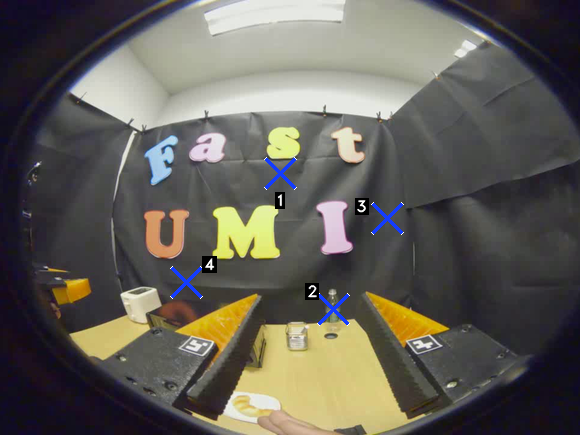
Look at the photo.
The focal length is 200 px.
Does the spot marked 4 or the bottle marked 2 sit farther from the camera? That's the spot marked 4.
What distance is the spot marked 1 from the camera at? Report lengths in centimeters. Its depth is about 108.9 cm.
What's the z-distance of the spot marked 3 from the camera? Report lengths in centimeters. 97.0 cm or so.
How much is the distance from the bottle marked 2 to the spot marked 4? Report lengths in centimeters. roughly 79.9 cm
